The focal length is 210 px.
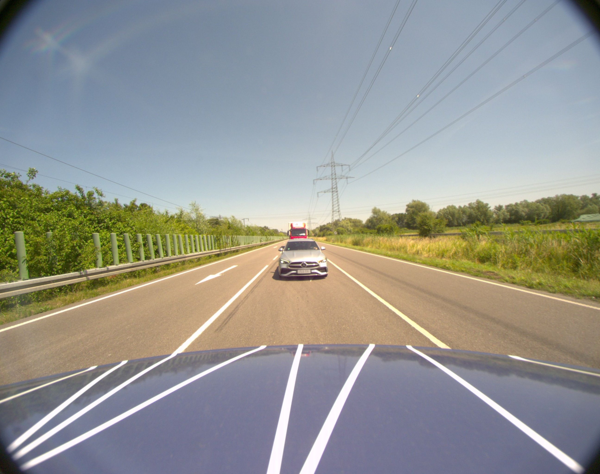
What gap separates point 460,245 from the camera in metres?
12.0

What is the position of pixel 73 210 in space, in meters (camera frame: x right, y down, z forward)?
(-10.16, -1.27, 9.42)

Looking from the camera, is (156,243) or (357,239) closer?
(156,243)

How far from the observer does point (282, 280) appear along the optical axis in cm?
735

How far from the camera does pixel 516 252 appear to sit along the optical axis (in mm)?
8448

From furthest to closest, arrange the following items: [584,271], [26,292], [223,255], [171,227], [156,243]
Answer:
[223,255] → [171,227] → [156,243] → [584,271] → [26,292]

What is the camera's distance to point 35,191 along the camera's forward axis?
339 inches

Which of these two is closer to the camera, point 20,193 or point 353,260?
point 20,193

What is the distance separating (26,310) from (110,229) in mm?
6948

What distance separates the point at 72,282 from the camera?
243 inches

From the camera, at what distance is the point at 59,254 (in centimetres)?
606

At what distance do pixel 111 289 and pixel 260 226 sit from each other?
47.0 metres

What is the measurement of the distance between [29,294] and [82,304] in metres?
1.06

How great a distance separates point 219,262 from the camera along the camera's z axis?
602 inches

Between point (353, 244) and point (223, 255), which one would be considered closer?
point (223, 255)

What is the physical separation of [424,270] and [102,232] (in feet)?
51.5

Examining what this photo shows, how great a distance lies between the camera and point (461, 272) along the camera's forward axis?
26.4ft

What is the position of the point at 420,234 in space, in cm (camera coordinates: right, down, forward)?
(1571, -68, 2779)

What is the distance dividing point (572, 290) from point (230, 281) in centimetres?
980

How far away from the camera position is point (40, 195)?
895 cm

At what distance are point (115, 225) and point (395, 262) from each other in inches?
618

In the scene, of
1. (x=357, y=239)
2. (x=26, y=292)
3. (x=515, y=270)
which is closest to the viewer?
(x=26, y=292)

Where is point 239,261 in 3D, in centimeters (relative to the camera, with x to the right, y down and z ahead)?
(-452, 161, 1556)
